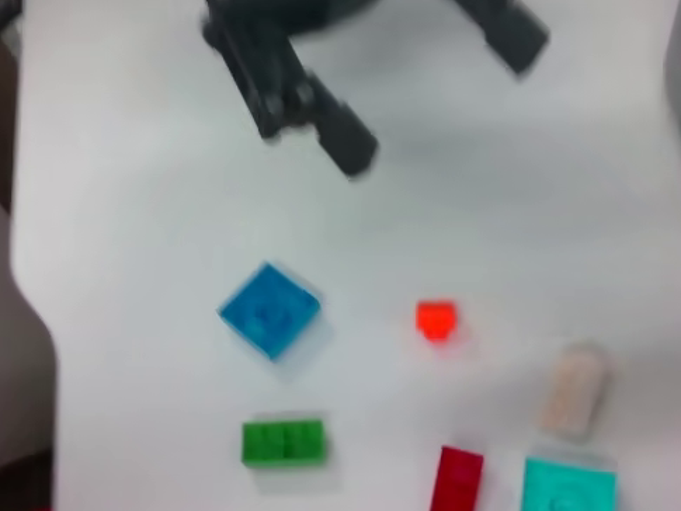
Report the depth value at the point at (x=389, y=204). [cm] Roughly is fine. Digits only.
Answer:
39
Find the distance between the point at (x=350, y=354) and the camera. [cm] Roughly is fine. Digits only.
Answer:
35
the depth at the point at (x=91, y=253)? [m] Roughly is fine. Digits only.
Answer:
0.40
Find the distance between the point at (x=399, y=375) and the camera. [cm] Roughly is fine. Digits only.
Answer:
34
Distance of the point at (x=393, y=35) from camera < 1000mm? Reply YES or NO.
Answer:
YES
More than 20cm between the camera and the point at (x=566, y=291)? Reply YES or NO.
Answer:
YES
